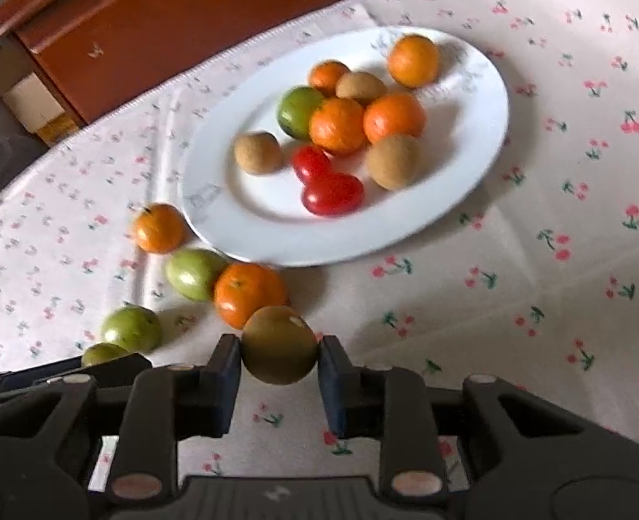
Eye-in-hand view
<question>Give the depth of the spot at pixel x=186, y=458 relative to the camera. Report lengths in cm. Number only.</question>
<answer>19.1</answer>
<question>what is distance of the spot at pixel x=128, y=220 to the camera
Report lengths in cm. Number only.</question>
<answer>31.4</answer>
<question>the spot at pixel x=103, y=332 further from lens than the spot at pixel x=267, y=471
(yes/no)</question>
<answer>Yes</answer>
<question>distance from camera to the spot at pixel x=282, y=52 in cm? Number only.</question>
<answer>37.4</answer>
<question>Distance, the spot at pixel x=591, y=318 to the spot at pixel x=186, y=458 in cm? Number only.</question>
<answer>17.8</answer>
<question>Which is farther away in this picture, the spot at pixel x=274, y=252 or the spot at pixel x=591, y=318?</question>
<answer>spot at pixel x=274, y=252</answer>
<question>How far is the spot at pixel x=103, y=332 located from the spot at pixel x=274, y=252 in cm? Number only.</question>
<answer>10.1</answer>
